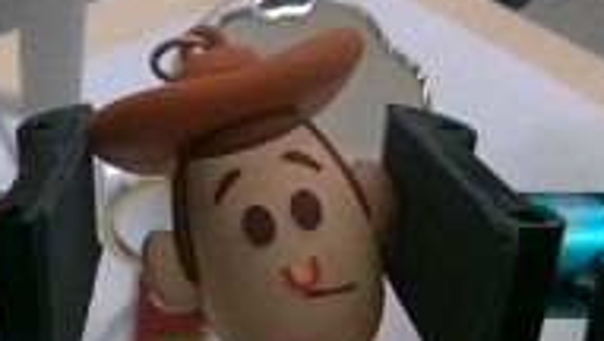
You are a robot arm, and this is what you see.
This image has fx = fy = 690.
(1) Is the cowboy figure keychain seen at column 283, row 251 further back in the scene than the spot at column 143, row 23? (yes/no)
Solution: No.
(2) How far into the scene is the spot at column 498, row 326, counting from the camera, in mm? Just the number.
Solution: 85
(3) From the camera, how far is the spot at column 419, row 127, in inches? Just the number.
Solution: 4.2
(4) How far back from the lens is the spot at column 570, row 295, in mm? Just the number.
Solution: 90
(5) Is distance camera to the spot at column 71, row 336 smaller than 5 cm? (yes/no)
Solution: No.
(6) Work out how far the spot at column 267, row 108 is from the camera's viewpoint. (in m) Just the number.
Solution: 0.100
